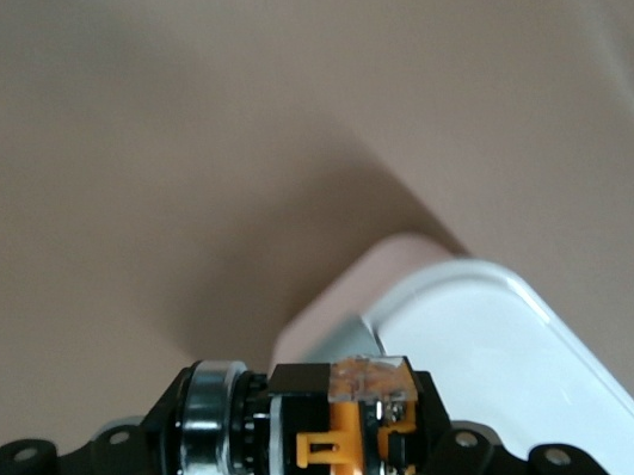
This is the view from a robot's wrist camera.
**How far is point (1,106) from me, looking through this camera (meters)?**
0.363

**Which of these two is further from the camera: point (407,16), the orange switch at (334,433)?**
point (407,16)

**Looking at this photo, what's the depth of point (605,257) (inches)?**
17.1

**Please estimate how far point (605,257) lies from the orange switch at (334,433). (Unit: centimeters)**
42.0

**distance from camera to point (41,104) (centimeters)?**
36.4

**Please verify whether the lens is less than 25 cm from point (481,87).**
No.

